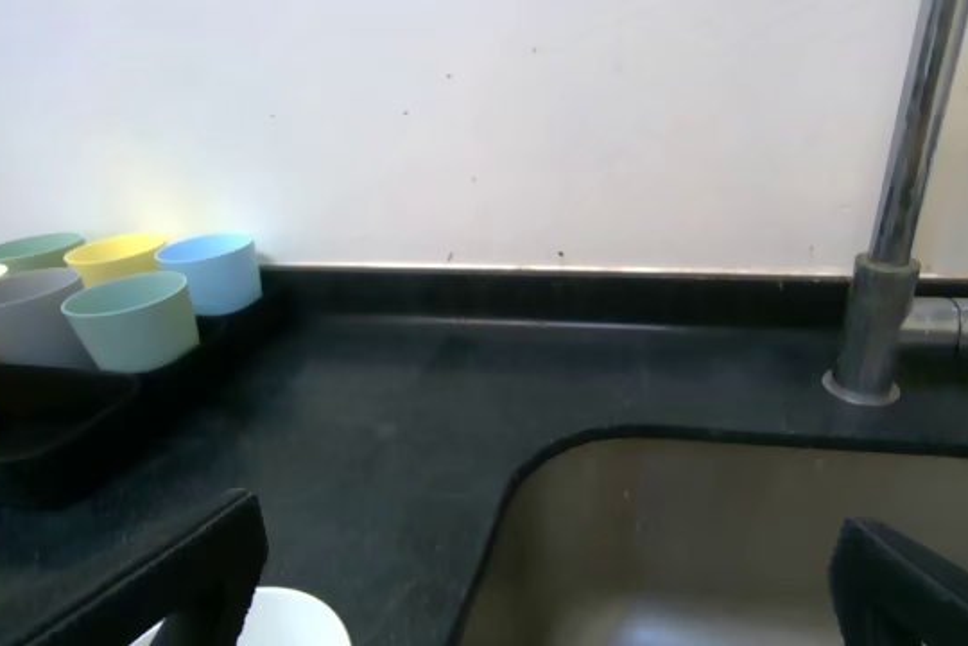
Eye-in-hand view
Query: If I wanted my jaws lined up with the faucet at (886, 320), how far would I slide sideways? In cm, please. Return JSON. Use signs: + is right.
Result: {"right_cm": 21.4}
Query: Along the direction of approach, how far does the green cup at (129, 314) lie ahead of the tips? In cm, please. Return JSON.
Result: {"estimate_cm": 27.9}
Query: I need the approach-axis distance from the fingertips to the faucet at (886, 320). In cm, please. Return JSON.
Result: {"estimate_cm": 26.5}
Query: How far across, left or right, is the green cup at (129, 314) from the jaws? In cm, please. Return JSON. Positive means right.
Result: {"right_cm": -29.3}
